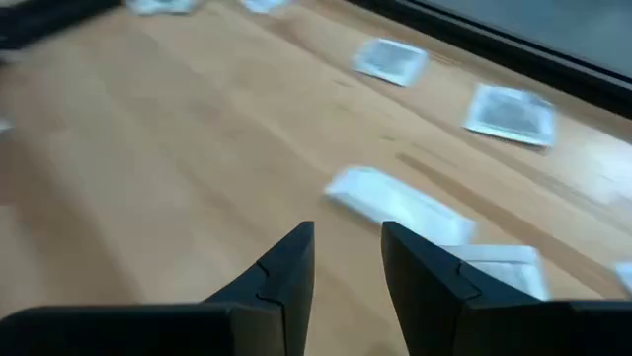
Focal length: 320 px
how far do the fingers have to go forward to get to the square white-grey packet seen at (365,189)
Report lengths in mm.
about 97 mm
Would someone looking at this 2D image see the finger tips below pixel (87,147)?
yes
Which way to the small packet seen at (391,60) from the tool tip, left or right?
right
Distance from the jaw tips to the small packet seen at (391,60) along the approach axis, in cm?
about 21 cm
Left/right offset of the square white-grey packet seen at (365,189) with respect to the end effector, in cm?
2 cm to the right
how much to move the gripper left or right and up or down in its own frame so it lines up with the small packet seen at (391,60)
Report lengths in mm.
51 mm to the right, then 53 mm up
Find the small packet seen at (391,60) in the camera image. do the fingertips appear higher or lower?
lower
